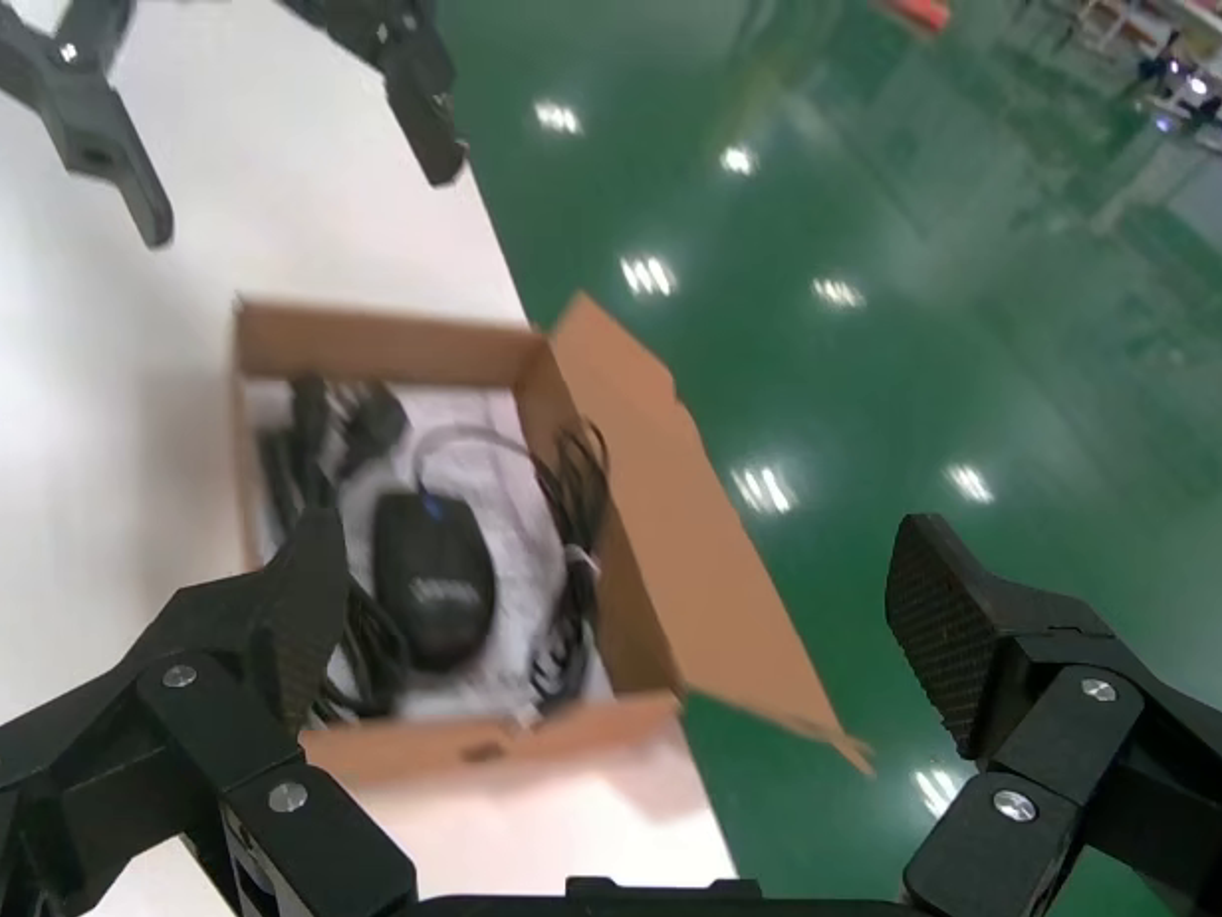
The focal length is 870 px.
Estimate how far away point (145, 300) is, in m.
0.469
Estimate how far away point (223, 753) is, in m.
0.088
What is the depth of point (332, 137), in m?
0.614
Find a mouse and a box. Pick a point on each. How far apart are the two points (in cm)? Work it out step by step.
Mouse: at (433, 564), depth ~ 39.1 cm
Box: at (467, 743), depth ~ 34.0 cm
Difference across the image ~ 6.9 cm
Depth difference = 39.1 - 34.0 = 5.1 cm
Total distance = sqrt(difference across the image**2 + depth difference**2) = sqrt(6.9**2 + 5.1**2) = 8.6 cm
